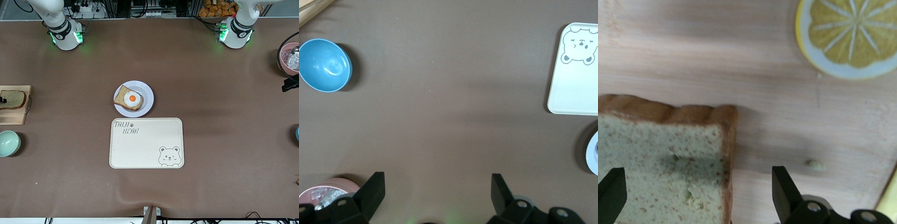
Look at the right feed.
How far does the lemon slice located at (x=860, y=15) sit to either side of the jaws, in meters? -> From here, 0.078 meters right.
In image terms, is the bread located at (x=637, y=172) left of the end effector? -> Yes.
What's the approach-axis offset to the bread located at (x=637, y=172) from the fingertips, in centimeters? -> Approximately 1.0 centimeters.
